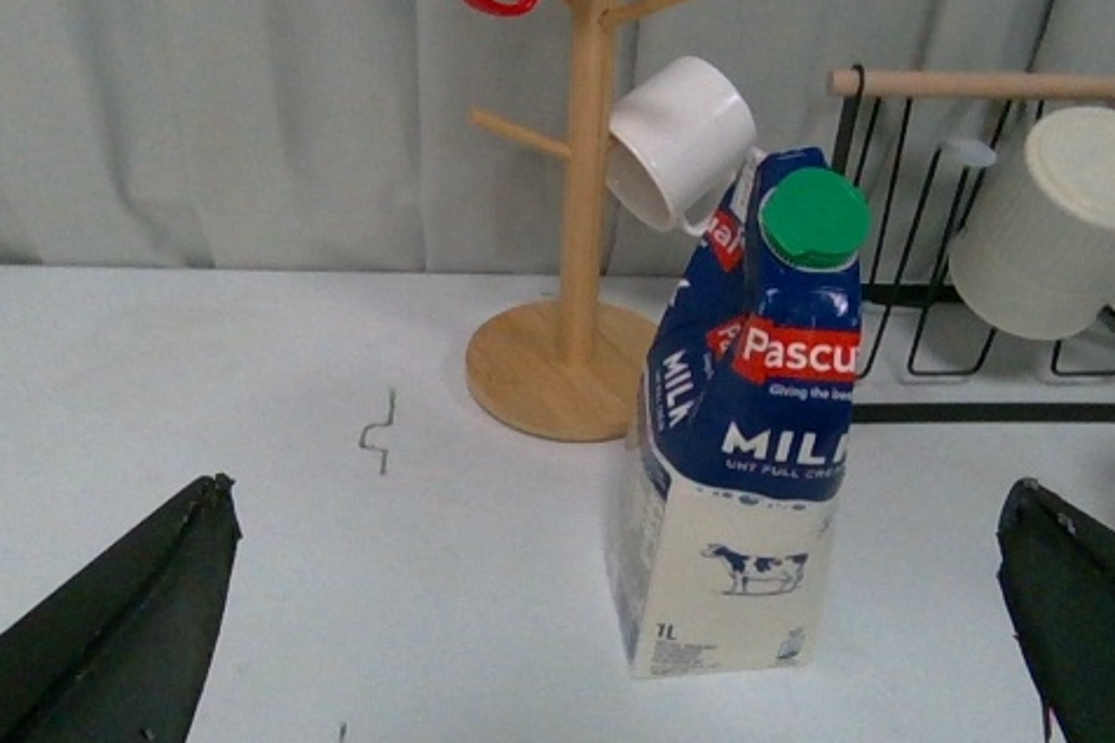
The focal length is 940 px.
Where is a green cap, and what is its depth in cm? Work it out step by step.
Location: (813, 216)
Opposite edges: (779, 183), (852, 256)
Size in pixels = √((852 - 779)² + (256 - 183)²) = 103 px
Actual size ≈ 3.1 cm
Distance from the camera = focal length · actual size / size in pixels = 940 · 3.1 / 103 = 28.3 cm
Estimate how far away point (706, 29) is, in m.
0.515
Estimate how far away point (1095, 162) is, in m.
0.426
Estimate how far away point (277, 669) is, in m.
0.373
